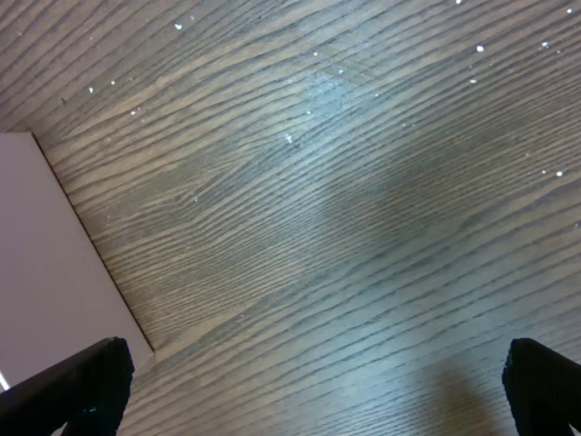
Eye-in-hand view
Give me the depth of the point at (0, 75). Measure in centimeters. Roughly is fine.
~28cm
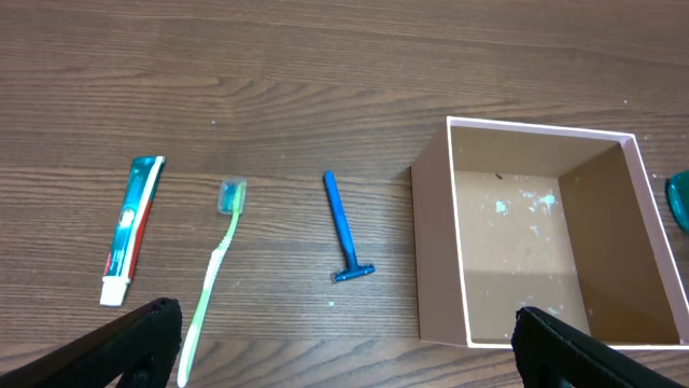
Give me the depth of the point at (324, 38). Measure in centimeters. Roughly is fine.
~44cm
